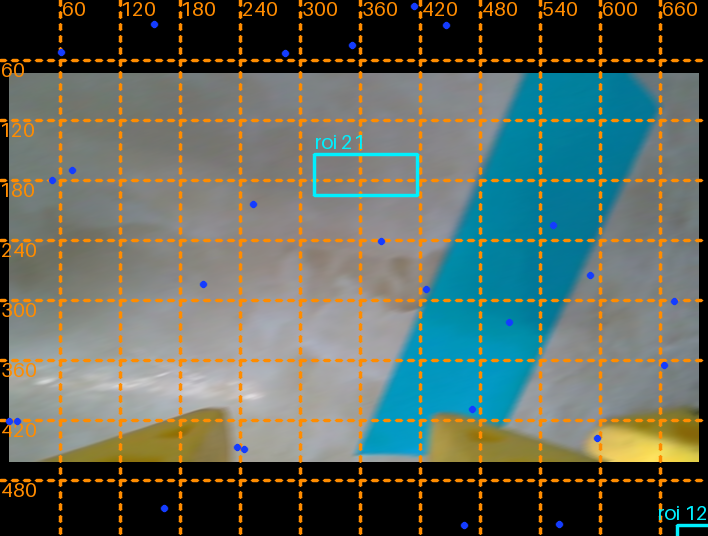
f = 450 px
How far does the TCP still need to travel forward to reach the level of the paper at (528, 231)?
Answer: 11.7 centimeters
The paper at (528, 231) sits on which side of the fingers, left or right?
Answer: right
